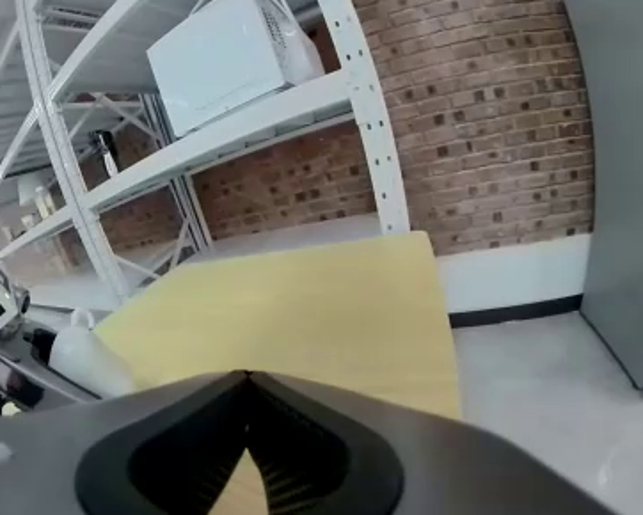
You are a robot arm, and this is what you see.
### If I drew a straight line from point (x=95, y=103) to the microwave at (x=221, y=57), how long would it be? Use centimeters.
75.6 cm

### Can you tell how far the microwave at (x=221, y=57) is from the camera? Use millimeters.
414 mm

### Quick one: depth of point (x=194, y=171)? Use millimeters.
1170 mm

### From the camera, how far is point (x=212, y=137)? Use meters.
0.471 m

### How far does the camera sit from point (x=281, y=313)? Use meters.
0.350 m

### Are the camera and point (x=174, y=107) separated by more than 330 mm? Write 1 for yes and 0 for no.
1

